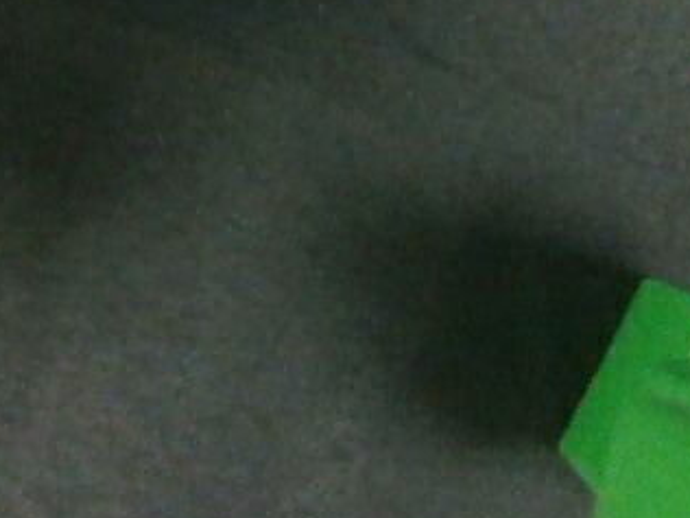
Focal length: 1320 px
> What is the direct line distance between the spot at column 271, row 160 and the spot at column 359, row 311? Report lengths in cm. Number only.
2.8
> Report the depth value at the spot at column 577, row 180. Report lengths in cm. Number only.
21.3
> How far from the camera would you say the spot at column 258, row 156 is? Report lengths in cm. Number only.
21.1
